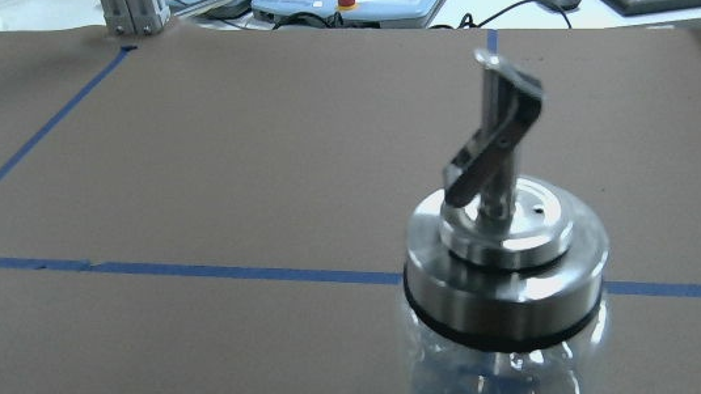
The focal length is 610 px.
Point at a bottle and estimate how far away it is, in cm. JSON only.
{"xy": [503, 306], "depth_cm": 13.8}
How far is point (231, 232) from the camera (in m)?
0.42
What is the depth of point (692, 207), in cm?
42.1
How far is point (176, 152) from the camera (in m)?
0.50
